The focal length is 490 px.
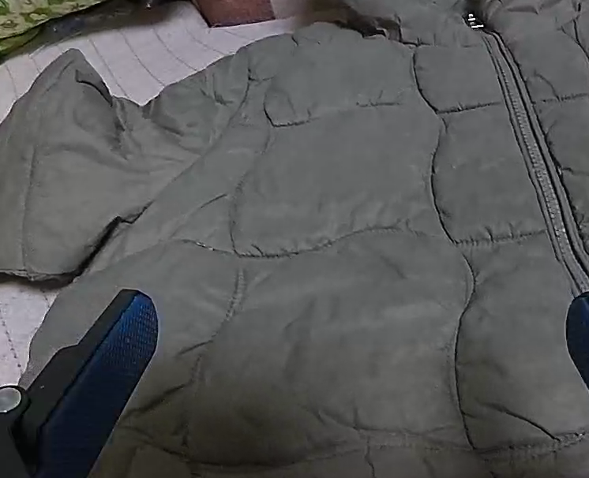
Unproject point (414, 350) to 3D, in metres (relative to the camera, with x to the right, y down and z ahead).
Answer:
(0.042, 0.042, 0.170)

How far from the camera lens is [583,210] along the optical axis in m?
0.197

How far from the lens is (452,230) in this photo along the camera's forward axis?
0.206m

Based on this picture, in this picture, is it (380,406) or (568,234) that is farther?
(568,234)

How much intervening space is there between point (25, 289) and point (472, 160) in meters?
0.276

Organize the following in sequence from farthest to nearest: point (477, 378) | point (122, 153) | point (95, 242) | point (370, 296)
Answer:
point (122, 153) → point (95, 242) → point (370, 296) → point (477, 378)

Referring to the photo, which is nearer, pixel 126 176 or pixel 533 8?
pixel 126 176

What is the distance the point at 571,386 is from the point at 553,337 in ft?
0.071

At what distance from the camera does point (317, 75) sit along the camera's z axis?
0.309 metres

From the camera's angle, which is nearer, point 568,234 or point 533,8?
point 568,234

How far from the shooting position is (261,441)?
6.23 inches

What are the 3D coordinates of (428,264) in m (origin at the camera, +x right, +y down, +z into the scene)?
(0.055, 0.011, 0.195)

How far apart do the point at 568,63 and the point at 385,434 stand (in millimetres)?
258

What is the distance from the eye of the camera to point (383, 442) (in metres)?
0.149

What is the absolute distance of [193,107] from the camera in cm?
32.4

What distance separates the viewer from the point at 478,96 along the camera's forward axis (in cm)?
26.4

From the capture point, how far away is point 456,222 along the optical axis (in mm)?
209

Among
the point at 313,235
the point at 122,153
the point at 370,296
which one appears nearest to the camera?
the point at 370,296

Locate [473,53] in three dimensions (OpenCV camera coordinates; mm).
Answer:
(119, -123, 293)

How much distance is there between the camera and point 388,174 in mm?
239

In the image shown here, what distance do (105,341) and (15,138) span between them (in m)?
0.258

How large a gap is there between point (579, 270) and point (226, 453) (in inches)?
6.05

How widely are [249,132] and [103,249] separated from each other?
0.111m
